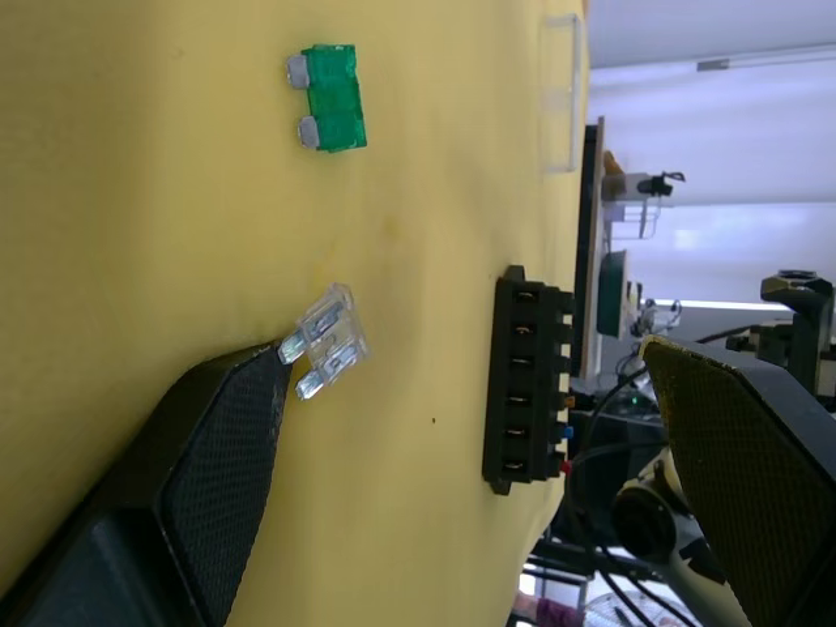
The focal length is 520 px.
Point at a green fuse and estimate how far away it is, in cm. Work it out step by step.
Position in the image: (329, 115)
Endpoints: (319, 44), (332, 152)
Size in pixels = √((332 − 319)² + (152 − 44)²) = 109 px
Real size ≈ 1.9 cm
Distance from the camera = focal length × real size / size in pixels = 520 × 1.9 / 109 = 9.1 cm
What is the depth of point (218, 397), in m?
0.067
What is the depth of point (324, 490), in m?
0.104
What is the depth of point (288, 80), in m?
0.090
